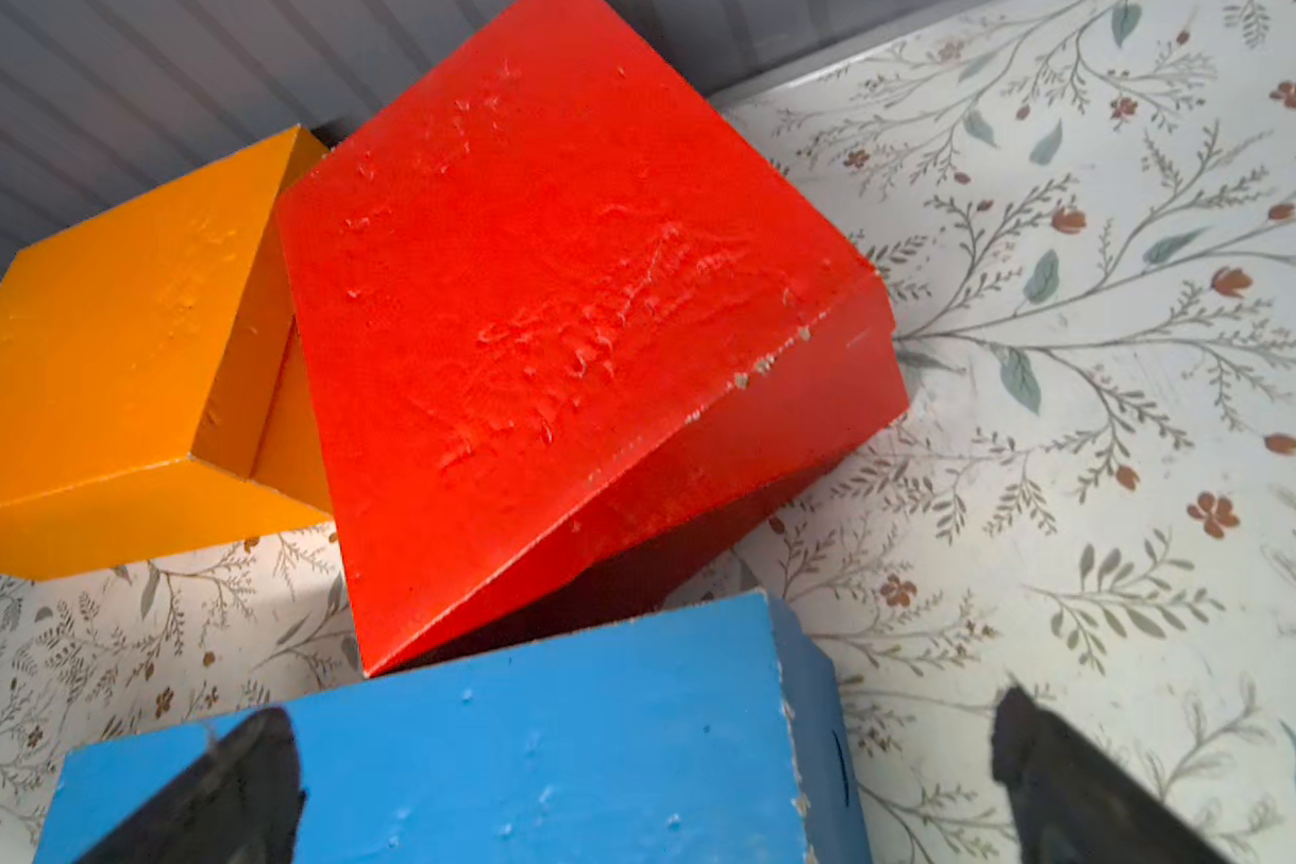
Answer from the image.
Question: Confirm or deny: the red shoebox is wider than 20 cm. Yes or no?
Answer: yes

Question: Estimate the camera's range to the red shoebox.
Answer: approximately 31.5 cm

Question: Tell me how far it is between the red shoebox at (599, 331) and the blue box at (584, 813).
Answer: approximately 16.9 cm

